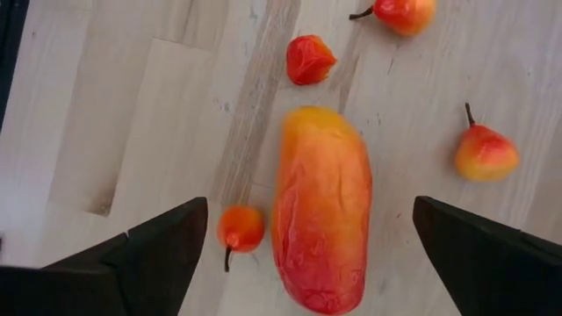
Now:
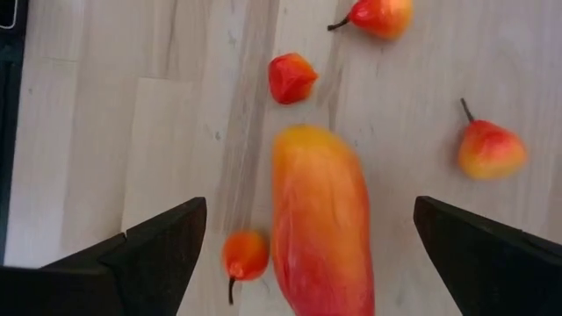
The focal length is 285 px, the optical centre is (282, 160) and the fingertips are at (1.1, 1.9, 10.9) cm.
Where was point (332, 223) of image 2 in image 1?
[336, 203]
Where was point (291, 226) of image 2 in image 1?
[296, 202]
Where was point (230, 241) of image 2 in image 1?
[228, 212]
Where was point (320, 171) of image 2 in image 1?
[330, 152]
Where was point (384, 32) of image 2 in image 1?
[403, 29]
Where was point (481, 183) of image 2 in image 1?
[473, 183]
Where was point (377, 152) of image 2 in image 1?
[381, 143]
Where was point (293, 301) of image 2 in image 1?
[288, 274]
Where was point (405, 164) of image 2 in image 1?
[406, 158]
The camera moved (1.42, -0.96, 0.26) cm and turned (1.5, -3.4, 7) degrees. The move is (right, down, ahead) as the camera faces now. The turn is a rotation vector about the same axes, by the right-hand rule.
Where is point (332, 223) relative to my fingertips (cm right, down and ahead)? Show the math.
In image 1: (336, 203)
Lens distortion: small
Corrected for the turn = (336, 203) rotated by (-1.5, 3.4, -7) degrees = (359, 203)
Parallax in x = 359 - 332 = 27 px
Pixels from centre = 359 - 282 = 77 px
Depth = (focal length × move right - pixels from centre × move ahead) / parallax = (285 × 1.42 - 77 × 0.26) / 27 = (404.7 - 20.02) / 27 = 384.68 / 27 = 14.2 cm
Right of the camera = (x - centre x) × depth / focal length = (332 - 282) × 14.2 / 285 = 2.5 cm
Down from the camera = (y - centre y) × depth / focal length = (223 - 160) × 14.2 / 285 = 3.1 cm
Offset = (right, down, depth) - fingertips = (2.5, 3.1, 14.2) - (1.1, 1.9, 10.9) = (1.4, 1.2, 3.3) cm
Between the fingers? no
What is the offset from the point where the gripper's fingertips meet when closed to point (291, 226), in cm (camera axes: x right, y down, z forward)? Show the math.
In image 1: (296, 202)
Lens distortion: small
Corrected for the turn = (296, 202) rotated by (-1.5, 3.4, -7) degrees = (319, 207)
Parallax in x = 319 - 291 = 28 px
Pixels from centre = 319 - 282 = 37 px
Depth = (focal length × move right - pixels from centre × move ahead) / parallax = (285 × 1.42 - 37 × 0.26) / 28 = (404.7 - 9.62) / 28 = 395.08 / 28 = 14.1 cm
Right of the camera = (x - centre x) × depth / focal length = (291 - 282) × 14.1 / 285 = 0.4 cm
Down from the camera = (y - centre y) × depth / focal length = (226 - 160) × 14.1 / 285 = 3.3 cm
Offset = (right, down, depth) - fingertips = (0.4, 3.3, 14.1) - (1.1, 1.9, 10.9) = (-0.7, 1.4, 3.2) cm
Between the fingers? no
